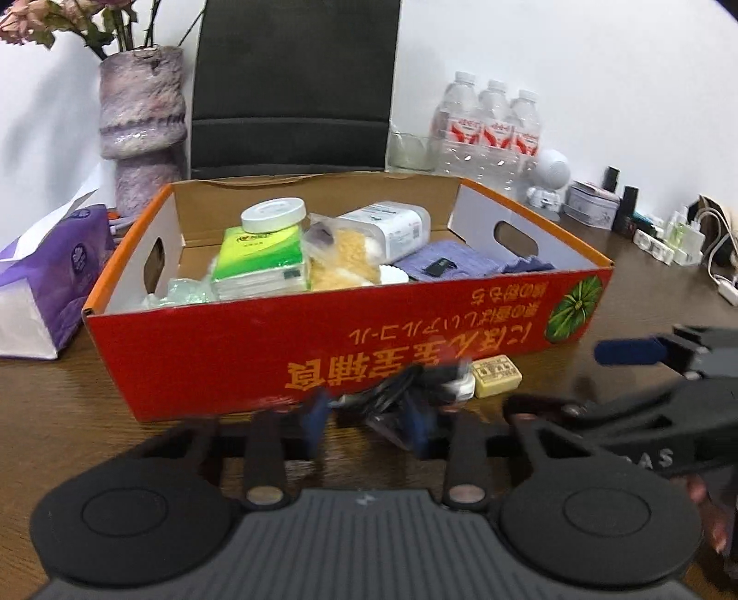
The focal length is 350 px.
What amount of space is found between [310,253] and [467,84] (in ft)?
1.509

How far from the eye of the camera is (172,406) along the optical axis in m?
0.148

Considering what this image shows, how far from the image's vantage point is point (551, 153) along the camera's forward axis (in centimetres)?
51.6

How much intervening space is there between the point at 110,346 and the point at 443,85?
1.889ft

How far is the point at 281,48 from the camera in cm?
32.0

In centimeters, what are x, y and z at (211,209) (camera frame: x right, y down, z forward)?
(-15.3, -9.9, 30.5)

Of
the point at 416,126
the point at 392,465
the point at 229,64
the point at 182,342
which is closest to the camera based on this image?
the point at 182,342

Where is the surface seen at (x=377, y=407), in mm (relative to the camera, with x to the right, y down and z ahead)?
(5, 45, 157)

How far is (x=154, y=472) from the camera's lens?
0.058 meters

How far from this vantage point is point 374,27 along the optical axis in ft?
1.041

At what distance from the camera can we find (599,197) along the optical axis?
22.05 inches

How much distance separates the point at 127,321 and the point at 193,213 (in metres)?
0.225

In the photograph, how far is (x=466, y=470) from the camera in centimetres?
6.8

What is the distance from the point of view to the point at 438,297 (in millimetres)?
160

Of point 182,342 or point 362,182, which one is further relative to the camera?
point 362,182

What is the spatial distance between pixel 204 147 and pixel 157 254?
0.215 meters

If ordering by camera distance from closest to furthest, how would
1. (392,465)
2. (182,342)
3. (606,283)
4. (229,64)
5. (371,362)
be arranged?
(182,342)
(392,465)
(371,362)
(606,283)
(229,64)

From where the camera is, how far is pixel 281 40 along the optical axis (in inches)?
12.38

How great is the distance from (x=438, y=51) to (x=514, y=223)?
1.174ft

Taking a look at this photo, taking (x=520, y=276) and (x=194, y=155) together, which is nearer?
(x=520, y=276)

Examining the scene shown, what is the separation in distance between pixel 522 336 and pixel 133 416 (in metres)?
0.235

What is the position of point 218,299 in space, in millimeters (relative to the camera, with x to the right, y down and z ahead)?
(-73, -6, 159)

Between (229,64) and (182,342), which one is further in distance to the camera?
(229,64)
